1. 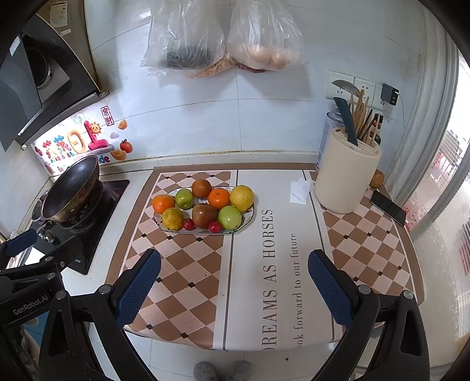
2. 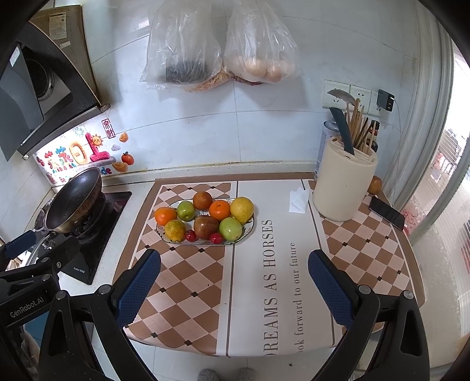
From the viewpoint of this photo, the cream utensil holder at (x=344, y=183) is 380 millimeters away.
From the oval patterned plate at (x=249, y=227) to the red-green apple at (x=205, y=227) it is 111 millimeters.
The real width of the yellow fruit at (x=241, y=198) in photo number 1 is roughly 62 millimeters.
